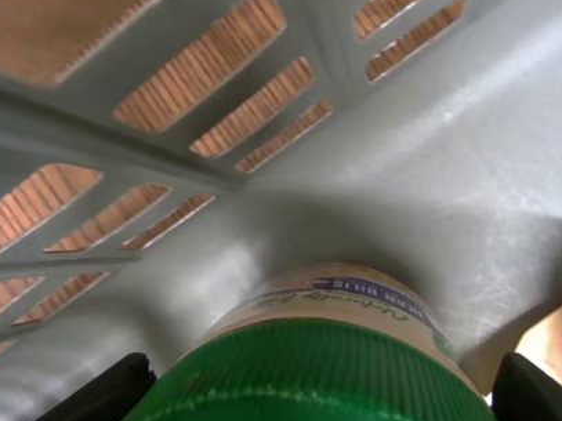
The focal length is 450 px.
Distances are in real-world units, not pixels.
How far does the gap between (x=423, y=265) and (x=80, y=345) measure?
108 millimetres

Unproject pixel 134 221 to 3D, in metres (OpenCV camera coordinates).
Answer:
(-0.033, 0.003, 0.103)

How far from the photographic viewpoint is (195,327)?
137 millimetres

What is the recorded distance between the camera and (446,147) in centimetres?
12.1

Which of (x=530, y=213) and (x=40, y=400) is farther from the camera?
(x=40, y=400)

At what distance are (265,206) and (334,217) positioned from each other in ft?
0.066

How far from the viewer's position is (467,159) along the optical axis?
12.1 cm

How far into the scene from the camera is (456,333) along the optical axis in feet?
0.403

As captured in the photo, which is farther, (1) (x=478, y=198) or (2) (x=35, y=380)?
(2) (x=35, y=380)

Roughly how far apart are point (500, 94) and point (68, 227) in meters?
0.109

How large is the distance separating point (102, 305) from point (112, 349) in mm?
15

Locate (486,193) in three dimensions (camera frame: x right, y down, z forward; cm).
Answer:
(5.6, -0.5, 12.0)

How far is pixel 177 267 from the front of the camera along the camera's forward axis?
134mm

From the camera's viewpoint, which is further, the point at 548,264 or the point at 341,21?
the point at 548,264

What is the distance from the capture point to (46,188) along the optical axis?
142mm

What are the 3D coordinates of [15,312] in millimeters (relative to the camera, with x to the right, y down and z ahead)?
(-65, 25, 112)

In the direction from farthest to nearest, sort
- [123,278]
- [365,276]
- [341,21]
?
[123,278]
[365,276]
[341,21]

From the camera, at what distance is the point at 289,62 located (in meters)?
0.076

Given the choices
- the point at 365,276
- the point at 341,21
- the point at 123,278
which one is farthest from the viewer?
the point at 123,278

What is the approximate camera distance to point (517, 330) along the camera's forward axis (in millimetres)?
119

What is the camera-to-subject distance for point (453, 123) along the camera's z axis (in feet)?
0.395

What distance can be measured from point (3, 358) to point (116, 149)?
0.352 ft
